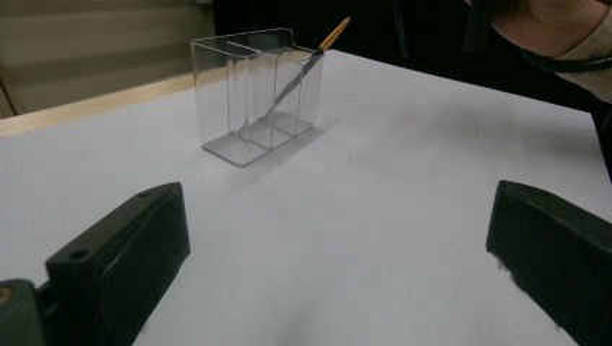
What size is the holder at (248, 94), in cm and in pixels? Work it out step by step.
Physical size ~ 12.3 cm
Edge pixels: (253, 33), (267, 151)
Size in the image = sqrt((267 - 253)**2 + (151 - 33)**2) = 119 px
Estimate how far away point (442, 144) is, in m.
0.370
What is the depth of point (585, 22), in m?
0.291
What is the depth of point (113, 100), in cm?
42.5
